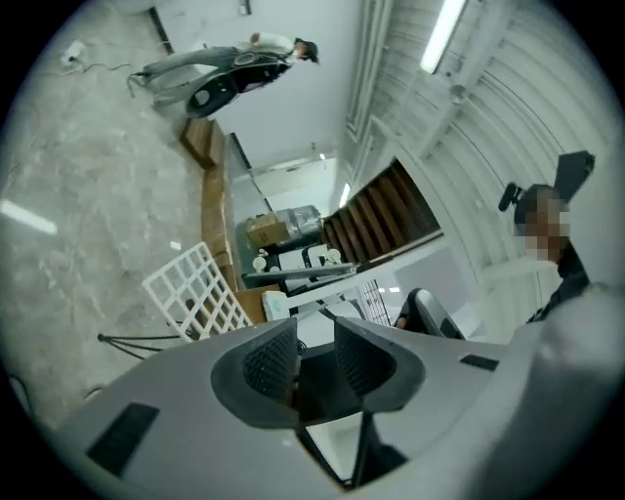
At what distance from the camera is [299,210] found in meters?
2.424

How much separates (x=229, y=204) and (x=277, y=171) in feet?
6.757

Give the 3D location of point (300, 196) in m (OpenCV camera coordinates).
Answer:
(-0.454, -1.586, 4.401)

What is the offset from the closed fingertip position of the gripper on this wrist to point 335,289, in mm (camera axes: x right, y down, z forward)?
(192, 354, 1294)

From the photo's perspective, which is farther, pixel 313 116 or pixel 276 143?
pixel 276 143

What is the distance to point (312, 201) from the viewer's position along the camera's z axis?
190.01 inches

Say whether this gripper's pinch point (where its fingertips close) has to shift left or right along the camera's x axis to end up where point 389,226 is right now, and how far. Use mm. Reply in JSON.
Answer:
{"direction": "right", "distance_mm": 1250}

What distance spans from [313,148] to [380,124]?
1.605 metres

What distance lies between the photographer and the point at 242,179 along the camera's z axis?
2345 mm

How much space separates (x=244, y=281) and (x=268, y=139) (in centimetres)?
266.9

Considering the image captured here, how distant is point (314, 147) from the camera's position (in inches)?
116.94

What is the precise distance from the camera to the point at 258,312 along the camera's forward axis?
1.331ft

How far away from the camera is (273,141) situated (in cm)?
248.8

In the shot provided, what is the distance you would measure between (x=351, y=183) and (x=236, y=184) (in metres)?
2.806

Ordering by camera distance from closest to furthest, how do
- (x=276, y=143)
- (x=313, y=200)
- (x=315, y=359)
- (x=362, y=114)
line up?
(x=315, y=359) → (x=362, y=114) → (x=276, y=143) → (x=313, y=200)

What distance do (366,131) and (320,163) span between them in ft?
4.549

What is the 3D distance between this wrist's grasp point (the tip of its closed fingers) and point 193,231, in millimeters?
1555

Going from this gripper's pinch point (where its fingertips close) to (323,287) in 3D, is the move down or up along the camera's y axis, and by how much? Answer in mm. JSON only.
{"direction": "down", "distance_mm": 333}

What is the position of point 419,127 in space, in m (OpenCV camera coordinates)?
(1.479, -1.713, 1.474)

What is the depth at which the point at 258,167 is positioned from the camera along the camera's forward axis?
2967mm

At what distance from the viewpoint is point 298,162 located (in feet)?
10.205

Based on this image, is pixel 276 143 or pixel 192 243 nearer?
pixel 192 243

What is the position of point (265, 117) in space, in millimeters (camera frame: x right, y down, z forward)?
(-854, -2238, 1968)

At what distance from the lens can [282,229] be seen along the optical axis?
191.4 cm

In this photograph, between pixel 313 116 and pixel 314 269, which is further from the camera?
pixel 313 116

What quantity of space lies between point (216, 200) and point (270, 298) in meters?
1.464

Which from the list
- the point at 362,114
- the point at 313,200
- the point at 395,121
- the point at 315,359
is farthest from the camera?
the point at 313,200
